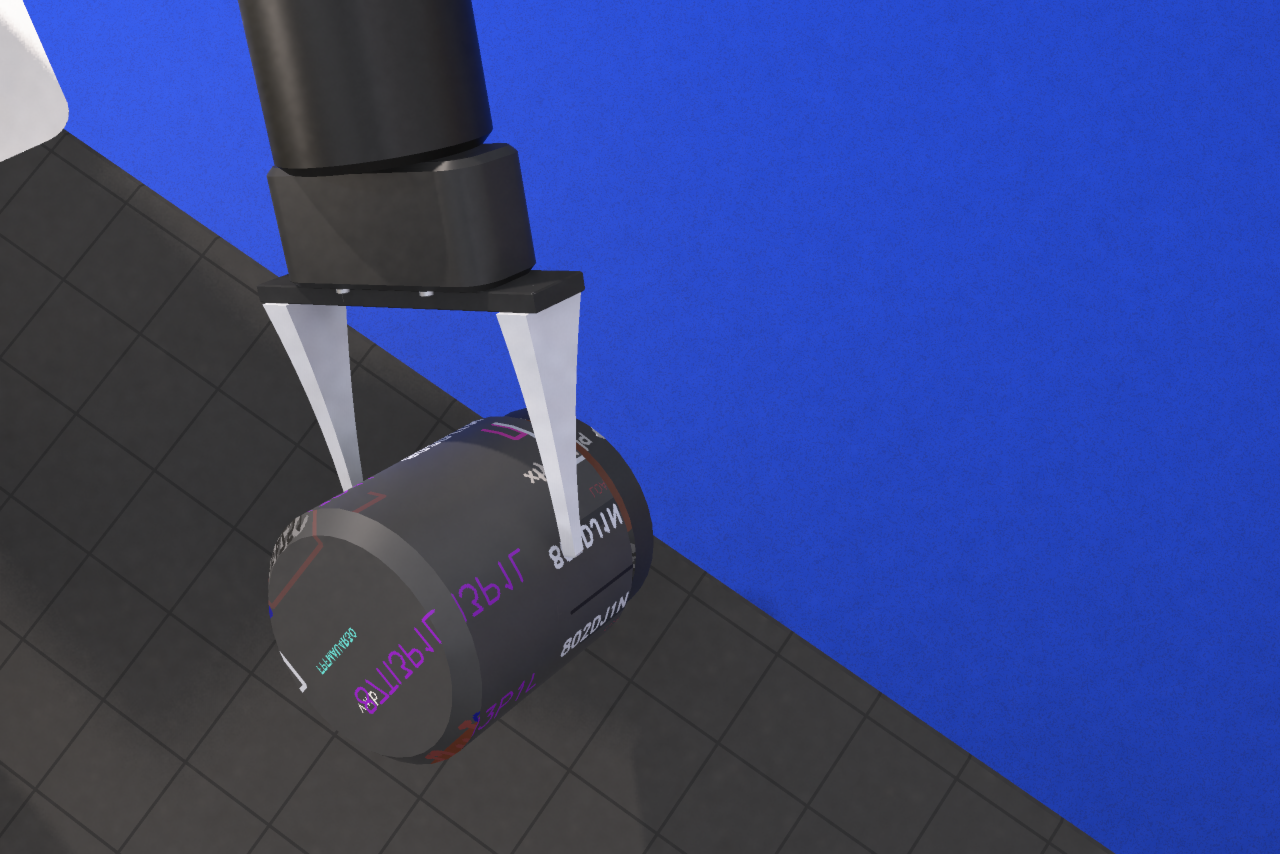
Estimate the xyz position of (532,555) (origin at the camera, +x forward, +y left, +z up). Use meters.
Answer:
(0.424, 0.032, -0.039)

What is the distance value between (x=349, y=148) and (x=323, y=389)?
10.2 centimetres

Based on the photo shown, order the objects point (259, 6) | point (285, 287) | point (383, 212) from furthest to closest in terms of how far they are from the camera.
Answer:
point (285, 287) → point (383, 212) → point (259, 6)

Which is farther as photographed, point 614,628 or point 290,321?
point 614,628

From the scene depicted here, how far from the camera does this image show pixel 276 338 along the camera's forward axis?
0.593 metres

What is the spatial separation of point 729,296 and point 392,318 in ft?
1.084

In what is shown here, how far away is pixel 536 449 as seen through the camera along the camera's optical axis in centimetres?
45.1

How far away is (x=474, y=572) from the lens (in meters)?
0.406

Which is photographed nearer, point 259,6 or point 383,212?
point 259,6

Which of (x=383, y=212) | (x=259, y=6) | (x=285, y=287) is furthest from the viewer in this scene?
(x=285, y=287)

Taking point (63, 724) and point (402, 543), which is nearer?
point (402, 543)

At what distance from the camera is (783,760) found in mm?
554

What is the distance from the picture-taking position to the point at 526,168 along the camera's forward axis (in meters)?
1.413

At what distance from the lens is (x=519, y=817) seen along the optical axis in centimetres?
55.1

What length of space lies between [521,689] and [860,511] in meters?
0.940

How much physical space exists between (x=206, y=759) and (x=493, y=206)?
0.933 feet

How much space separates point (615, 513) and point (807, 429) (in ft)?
2.996

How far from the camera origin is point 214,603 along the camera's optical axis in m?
0.570

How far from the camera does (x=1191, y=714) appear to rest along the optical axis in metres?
1.292

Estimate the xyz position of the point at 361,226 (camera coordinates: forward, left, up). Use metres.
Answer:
(0.409, 0.081, 0.058)

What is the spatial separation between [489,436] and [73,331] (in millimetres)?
240

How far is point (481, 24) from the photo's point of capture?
1448 mm

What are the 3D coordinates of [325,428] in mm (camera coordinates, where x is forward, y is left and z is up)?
(467, 104, -1)
